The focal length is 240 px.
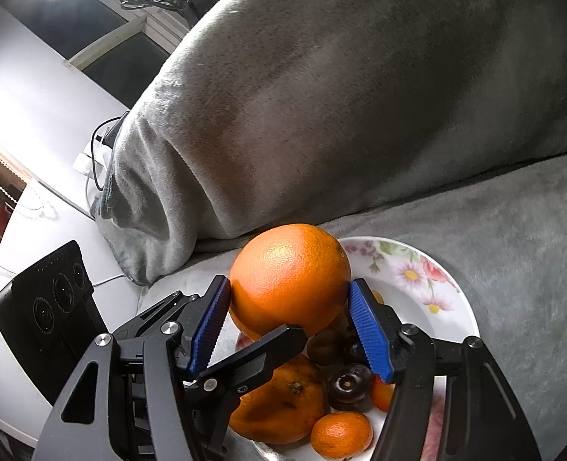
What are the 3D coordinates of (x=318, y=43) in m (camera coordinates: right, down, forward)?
(0.017, -0.091, 0.089)

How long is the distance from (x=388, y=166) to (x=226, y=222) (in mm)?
167

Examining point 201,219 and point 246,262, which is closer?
point 246,262

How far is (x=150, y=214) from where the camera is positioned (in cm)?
28.3

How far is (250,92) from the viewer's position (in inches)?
4.80

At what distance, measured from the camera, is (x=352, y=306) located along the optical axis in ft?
0.365

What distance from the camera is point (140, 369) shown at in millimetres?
63

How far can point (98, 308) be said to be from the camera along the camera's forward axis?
398 mm

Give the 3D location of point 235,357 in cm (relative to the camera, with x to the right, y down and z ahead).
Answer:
(-2.1, 5.6, 9.4)

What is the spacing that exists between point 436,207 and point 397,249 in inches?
2.37

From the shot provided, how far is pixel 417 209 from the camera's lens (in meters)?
0.168

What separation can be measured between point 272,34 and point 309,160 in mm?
86

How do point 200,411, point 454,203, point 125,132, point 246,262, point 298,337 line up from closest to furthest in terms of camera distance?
point 200,411 < point 298,337 < point 246,262 < point 454,203 < point 125,132

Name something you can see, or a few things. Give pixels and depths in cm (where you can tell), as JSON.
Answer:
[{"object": "white floral plate", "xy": [420, 278], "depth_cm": 12.0}, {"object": "small mandarin", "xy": [341, 433]}]

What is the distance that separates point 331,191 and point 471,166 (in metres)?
0.116

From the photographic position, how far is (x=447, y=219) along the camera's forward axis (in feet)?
0.479

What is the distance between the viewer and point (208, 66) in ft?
0.359

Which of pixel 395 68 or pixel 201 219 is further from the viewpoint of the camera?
pixel 201 219
